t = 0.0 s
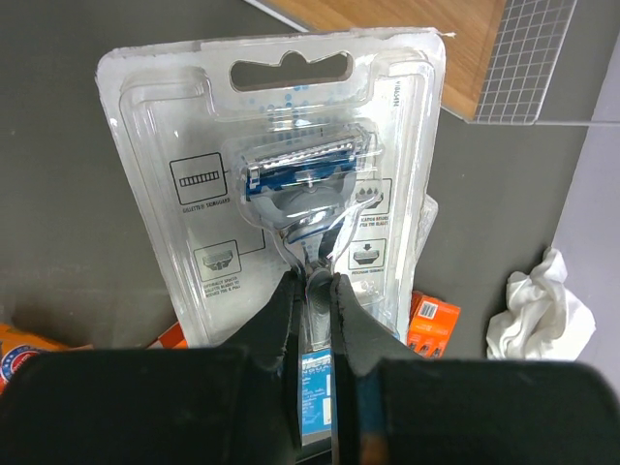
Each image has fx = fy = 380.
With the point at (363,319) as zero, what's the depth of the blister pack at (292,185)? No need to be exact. 3 centimeters
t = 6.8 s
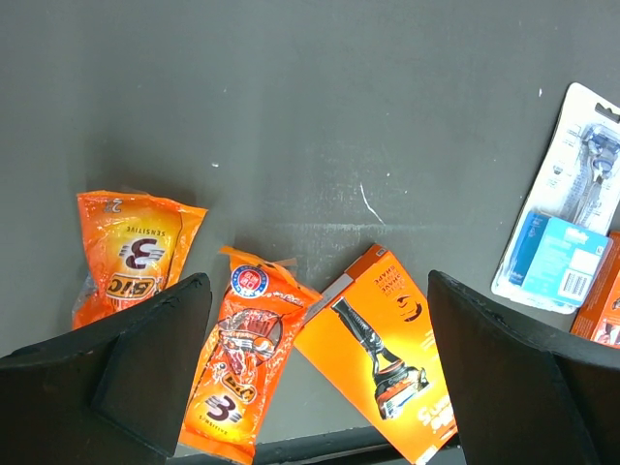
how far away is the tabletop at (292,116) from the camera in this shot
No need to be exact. 27 centimeters
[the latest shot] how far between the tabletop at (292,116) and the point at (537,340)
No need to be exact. 22 centimeters
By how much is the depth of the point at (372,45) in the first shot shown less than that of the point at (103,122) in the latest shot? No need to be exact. 12 centimeters
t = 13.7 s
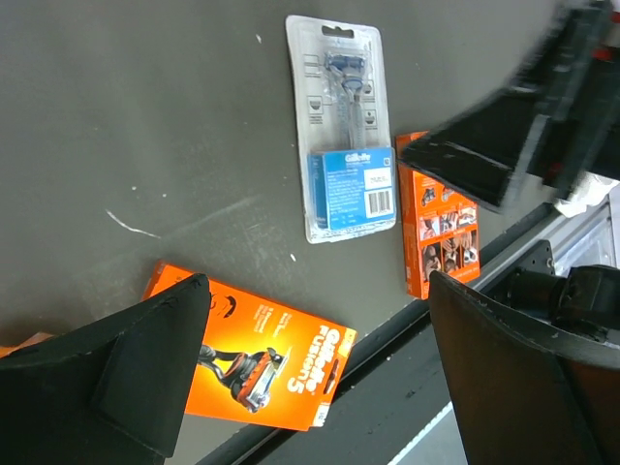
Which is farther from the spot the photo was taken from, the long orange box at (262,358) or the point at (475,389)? the long orange box at (262,358)
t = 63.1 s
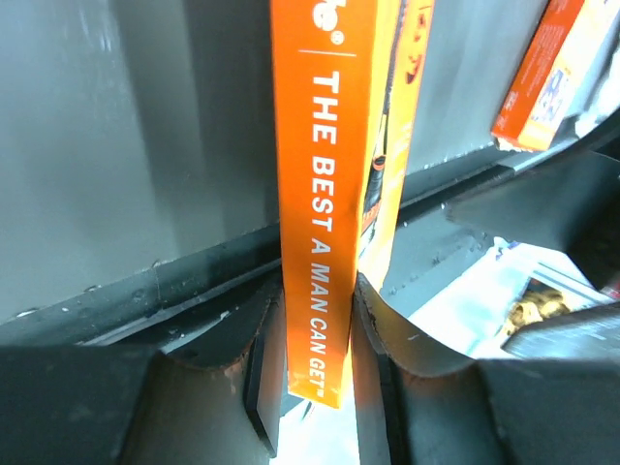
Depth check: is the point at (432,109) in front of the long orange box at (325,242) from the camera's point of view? no
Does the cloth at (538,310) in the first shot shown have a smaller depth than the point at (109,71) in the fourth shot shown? no
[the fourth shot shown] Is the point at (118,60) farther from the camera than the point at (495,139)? no
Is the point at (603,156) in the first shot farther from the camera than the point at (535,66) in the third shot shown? yes
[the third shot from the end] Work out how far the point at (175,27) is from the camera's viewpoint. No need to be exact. 23 centimeters
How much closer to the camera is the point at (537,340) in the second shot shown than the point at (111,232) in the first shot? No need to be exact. 16 centimeters
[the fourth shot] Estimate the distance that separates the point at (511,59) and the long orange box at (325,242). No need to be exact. 25 centimeters
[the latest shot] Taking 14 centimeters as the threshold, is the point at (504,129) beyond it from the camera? yes
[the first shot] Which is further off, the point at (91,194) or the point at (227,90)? the point at (91,194)
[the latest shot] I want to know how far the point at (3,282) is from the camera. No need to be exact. 11 centimeters
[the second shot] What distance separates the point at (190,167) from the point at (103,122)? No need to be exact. 6 centimeters
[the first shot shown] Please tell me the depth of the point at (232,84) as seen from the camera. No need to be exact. 11 centimeters
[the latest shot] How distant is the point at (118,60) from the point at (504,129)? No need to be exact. 29 centimeters
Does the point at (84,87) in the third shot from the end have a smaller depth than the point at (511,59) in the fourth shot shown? yes
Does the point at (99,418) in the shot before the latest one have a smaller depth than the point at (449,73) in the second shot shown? yes
